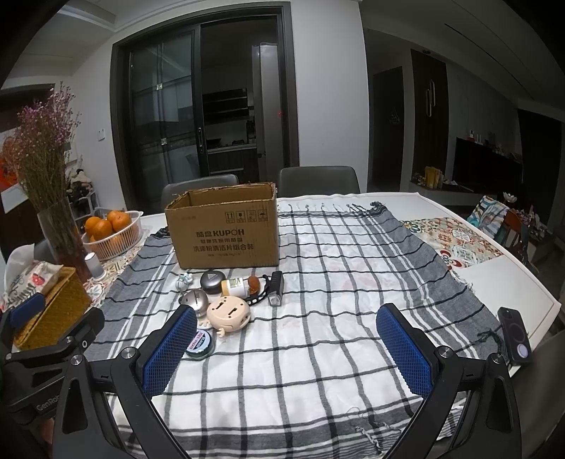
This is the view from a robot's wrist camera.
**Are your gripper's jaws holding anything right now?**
No, they're empty.

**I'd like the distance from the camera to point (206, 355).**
Approximately 27.2 centimeters.

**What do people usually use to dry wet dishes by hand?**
A dish towel.

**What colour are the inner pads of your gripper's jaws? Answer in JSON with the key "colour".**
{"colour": "blue"}

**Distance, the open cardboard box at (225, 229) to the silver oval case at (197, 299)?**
Approximately 14.8 centimeters.

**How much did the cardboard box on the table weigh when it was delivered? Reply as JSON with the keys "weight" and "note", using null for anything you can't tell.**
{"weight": null, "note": "The photo can't show what the box weighed when it was delivered."}

